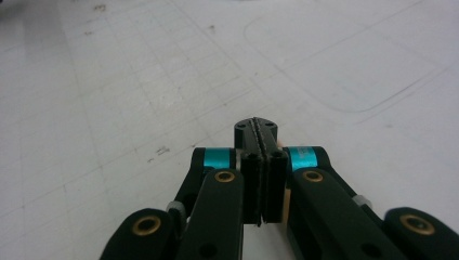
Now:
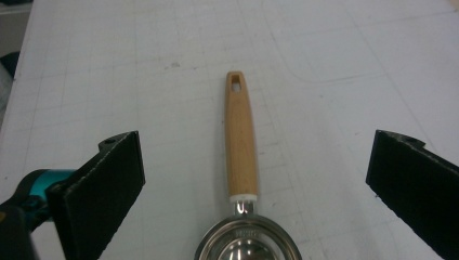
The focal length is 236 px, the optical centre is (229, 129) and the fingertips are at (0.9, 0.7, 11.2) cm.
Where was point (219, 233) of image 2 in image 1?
out of view
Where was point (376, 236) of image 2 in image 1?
out of view
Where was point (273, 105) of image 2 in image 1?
[335, 162]
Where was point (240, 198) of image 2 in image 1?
out of view
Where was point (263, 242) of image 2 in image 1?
out of view
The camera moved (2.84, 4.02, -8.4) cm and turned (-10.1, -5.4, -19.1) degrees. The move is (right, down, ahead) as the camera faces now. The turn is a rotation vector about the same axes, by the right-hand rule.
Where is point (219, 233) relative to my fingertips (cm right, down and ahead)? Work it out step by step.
Same point in image 1: out of view, so can't triangulate
Depth by eye: about 16.5 cm
Right of the camera = (x - centre x) * depth / focal length = (219 - 229) * 16.5 / 236 = -0.7 cm
Down from the camera = (y - centre y) * depth / focal length = (233 - 129) * 16.5 / 236 = 7.3 cm
Offset = (right, down, depth) - fingertips = (-0.7, 7.3, 16.5) - (0.9, 0.7, 11.2) = (-1.6, 6.6, 5.3) cm
Between the fingers? no
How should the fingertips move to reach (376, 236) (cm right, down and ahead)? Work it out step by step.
Same point in image 1: out of view, so can't triangulate
Depth by eye: about 17.0 cm
Right of the camera = (x - centre x) * depth / focal length = (376 - 229) * 17.0 / 236 = 10.6 cm
Down from the camera = (y - centre y) * depth / focal length = (236 - 129) * 17.0 / 236 = 7.7 cm
Offset = (right, down, depth) - fingertips = (10.6, 7.7, 17.0) - (0.9, 0.7, 11.2) = (9.7, 7.0, 5.8) cm
Between the fingers? no
